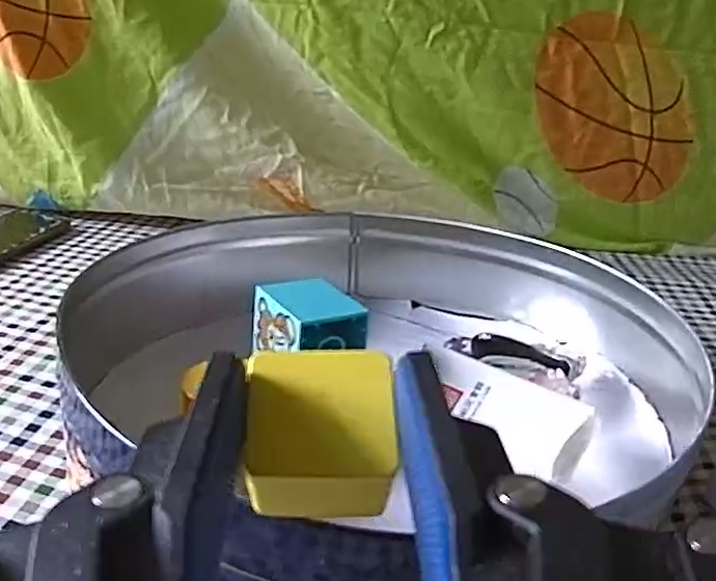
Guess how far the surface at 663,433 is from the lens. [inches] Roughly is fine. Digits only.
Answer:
10
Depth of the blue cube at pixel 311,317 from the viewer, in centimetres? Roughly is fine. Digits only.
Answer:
23
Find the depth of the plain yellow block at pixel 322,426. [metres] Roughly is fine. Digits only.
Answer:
0.12
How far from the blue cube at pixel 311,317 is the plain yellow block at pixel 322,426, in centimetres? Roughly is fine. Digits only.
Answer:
11
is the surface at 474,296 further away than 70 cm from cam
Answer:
No.
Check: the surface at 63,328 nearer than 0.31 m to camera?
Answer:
Yes.
